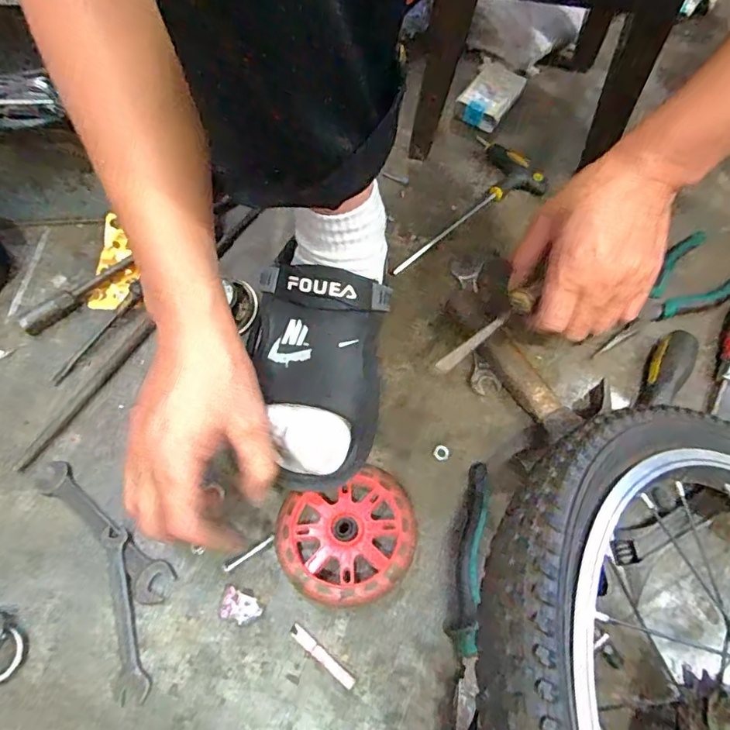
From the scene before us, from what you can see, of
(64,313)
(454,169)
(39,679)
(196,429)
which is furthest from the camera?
(454,169)

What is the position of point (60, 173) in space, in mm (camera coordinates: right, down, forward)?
(-284, -179, 470)

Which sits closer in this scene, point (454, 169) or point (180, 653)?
point (180, 653)

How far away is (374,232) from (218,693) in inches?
13.56

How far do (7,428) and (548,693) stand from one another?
1.448 ft

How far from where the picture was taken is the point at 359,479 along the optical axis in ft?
1.302

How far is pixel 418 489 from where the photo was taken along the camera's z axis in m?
0.415

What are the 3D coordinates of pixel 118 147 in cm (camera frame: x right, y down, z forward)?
(-14.2, -12.5, 29.1)

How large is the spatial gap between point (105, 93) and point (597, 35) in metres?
0.615

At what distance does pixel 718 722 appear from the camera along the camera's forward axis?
28.6 cm

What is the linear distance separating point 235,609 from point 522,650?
23.7 centimetres

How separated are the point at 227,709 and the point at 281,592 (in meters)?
0.079

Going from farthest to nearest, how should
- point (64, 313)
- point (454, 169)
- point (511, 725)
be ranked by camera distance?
point (454, 169) → point (64, 313) → point (511, 725)

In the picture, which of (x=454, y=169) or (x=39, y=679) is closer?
(x=39, y=679)

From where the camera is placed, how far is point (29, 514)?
1.292 ft

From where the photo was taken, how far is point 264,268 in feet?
1.728

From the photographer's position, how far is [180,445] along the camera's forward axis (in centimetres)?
29.1

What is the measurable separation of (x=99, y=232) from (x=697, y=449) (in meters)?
0.556

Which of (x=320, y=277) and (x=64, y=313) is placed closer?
(x=320, y=277)

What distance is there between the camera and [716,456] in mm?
338

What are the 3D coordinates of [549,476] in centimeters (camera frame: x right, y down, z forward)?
(9.6, 5.9, 26.4)

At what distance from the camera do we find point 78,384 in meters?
0.444

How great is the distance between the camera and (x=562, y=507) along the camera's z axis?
0.821ft
